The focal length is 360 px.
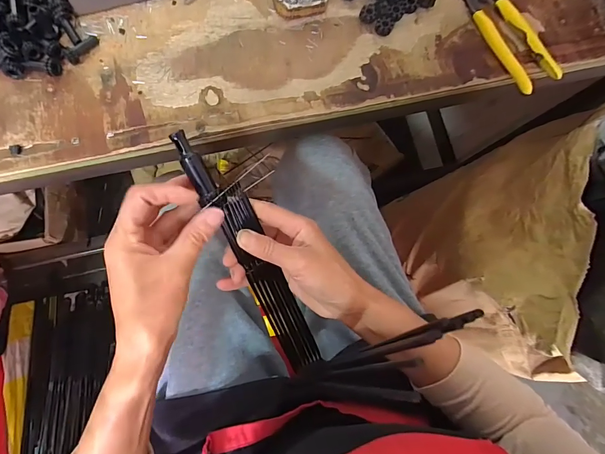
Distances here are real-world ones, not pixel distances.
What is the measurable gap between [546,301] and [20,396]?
45.67 inches

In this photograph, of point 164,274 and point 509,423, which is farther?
point 509,423

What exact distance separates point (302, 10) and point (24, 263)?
89.1 centimetres

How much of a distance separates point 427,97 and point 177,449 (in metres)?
0.482

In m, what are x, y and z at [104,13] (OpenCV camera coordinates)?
(-0.219, -0.236, 0.362)

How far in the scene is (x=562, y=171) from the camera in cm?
49.4

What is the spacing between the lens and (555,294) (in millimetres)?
480

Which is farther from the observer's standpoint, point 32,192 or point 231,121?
point 32,192

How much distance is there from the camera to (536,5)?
1.396 feet

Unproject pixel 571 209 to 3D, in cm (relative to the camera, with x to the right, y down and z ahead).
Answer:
(32.9, -2.4, 47.4)

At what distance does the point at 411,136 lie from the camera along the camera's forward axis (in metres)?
1.172

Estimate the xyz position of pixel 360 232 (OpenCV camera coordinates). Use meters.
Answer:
(0.069, 0.006, 0.446)

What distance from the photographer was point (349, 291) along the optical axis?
0.322 meters

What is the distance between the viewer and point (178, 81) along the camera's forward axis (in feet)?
1.199

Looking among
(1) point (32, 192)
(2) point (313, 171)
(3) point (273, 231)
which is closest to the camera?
(3) point (273, 231)

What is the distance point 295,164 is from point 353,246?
12.7 centimetres

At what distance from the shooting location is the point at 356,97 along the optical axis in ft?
1.276

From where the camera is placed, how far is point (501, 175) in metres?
0.586

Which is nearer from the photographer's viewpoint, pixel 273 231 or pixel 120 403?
pixel 120 403

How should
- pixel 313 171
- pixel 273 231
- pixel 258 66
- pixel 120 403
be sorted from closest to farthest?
1. pixel 120 403
2. pixel 273 231
3. pixel 258 66
4. pixel 313 171

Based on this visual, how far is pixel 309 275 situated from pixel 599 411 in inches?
31.67

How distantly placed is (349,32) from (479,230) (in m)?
0.366

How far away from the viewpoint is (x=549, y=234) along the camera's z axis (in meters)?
0.518
